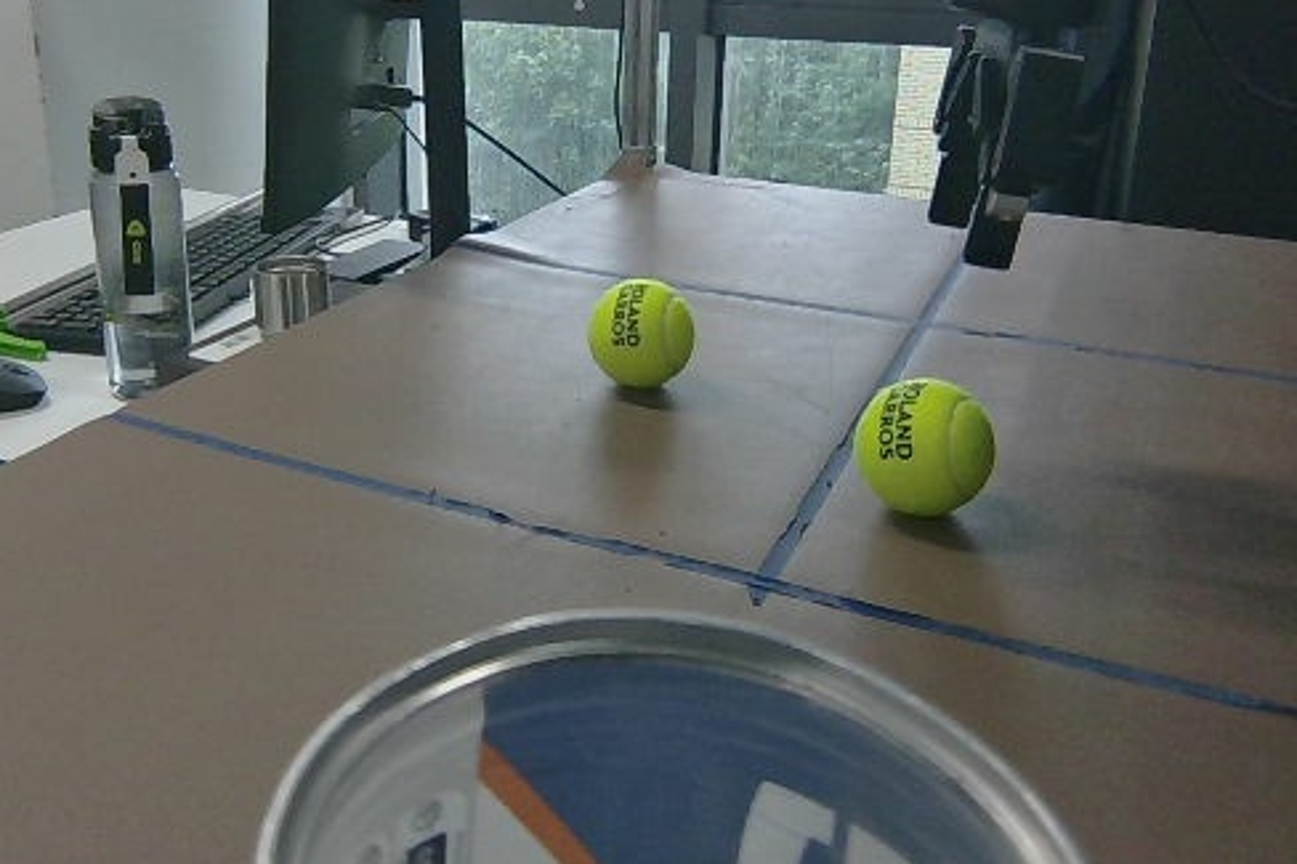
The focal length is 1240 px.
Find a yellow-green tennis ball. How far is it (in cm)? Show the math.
Location: (926, 434)
Opposite edges: (854, 446), (995, 446)
Span in pixels = 995 - 854 = 141 px
True span ~ 6.8 cm
Distance = focal length * true span / span in pixels = 1240 * 6.8 / 141 = 59.8 cm
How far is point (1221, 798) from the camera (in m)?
0.43
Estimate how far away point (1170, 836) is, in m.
0.41
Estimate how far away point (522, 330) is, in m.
0.90
